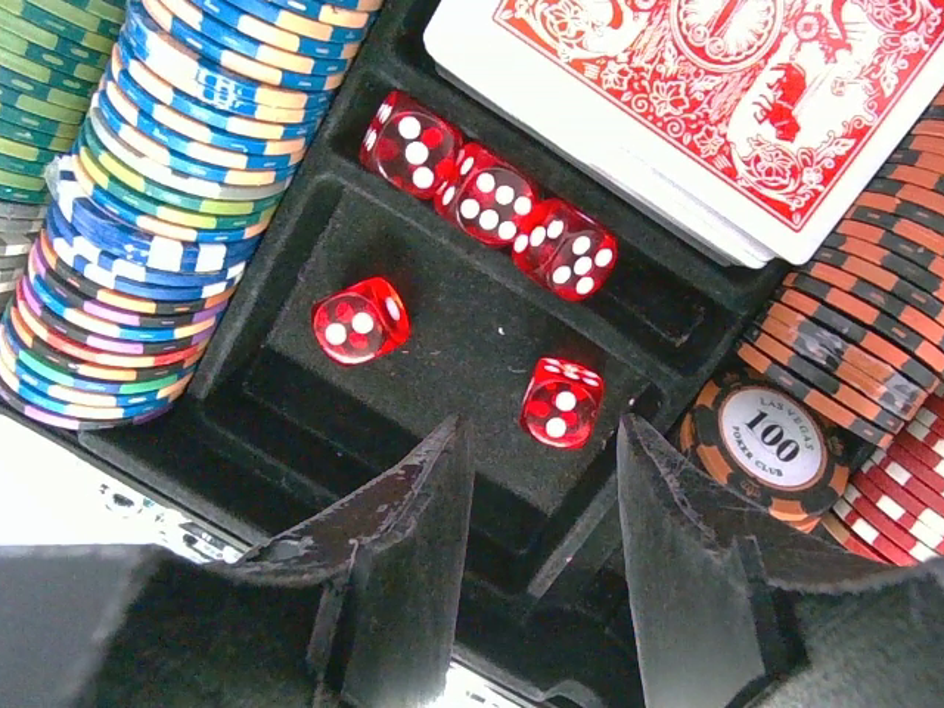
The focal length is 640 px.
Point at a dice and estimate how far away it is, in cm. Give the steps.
Position in the image: (410, 146)
Edge pixels: (372, 122), (454, 172)
Size in pixels = sqrt((454 - 372)^2 + (172 - 122)^2) = 96 px
Physical size: about 2.0 cm
Depth = focal length * physical size / size in pixels = 640 * 2.0 / 96 = 13.3 cm
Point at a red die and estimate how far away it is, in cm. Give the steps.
Position in the image: (362, 328)
Edge pixels: (319, 342), (401, 304)
Size in pixels = sqrt((401 - 319)^2 + (342 - 304)^2) = 90 px
Physical size: about 2.1 cm
Depth = focal length * physical size / size in pixels = 640 * 2.1 / 90 = 14.9 cm
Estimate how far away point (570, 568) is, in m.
0.171
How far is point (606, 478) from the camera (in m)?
0.158
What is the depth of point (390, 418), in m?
0.175
